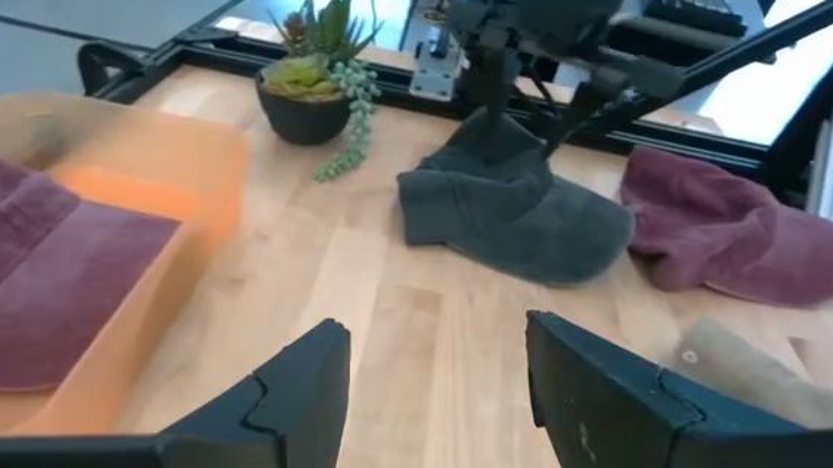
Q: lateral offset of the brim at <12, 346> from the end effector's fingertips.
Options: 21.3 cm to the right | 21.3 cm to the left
21.3 cm to the left

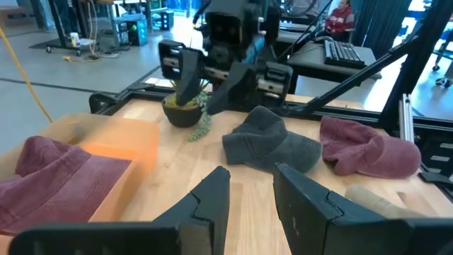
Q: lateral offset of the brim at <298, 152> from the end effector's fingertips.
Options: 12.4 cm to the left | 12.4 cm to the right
12.4 cm to the right

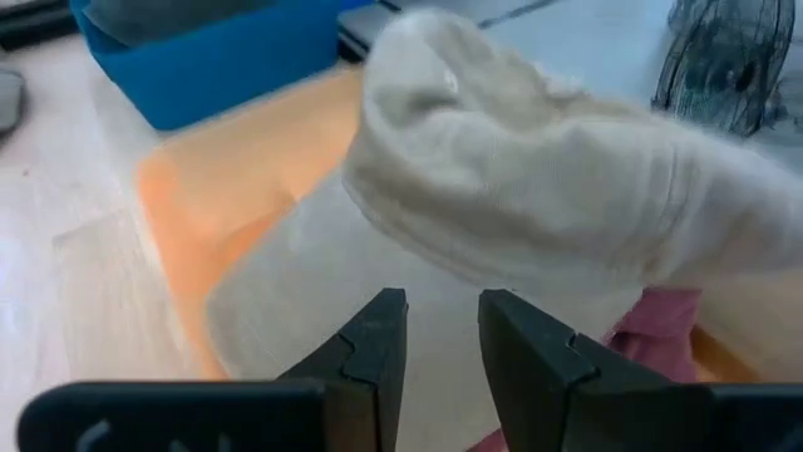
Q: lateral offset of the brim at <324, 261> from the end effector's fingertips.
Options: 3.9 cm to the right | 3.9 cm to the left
3.9 cm to the left

